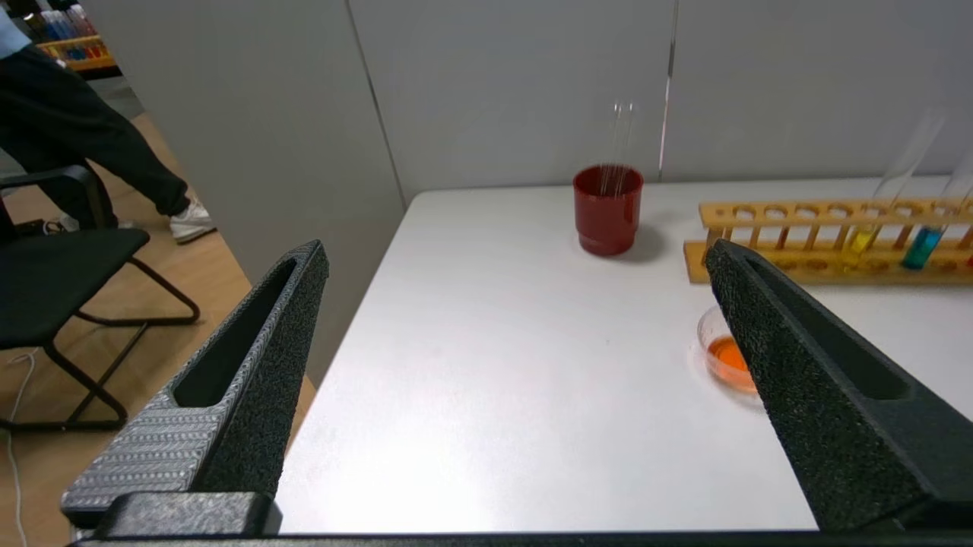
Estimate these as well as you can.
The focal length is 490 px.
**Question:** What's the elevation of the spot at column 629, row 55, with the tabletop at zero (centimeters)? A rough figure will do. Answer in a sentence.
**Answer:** It's 18 cm up.

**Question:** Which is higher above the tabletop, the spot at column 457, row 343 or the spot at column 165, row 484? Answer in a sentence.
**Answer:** It's the spot at column 165, row 484.

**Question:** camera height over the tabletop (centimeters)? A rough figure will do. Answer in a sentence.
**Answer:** It's 40 cm up.

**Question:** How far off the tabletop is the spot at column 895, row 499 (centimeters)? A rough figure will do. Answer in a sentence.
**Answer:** It's 33 cm up.

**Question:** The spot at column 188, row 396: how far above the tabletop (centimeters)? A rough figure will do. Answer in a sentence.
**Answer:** Its height is 34 cm.

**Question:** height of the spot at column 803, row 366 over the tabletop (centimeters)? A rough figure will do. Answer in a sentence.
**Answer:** Its height is 32 cm.

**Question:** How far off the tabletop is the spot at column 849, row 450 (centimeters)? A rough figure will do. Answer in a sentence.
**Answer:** It's 32 cm up.

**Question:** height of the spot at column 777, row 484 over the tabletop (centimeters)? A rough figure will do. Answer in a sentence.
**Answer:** Its height is 0 cm.

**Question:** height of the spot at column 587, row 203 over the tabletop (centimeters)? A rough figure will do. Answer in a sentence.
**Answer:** Its height is 7 cm.

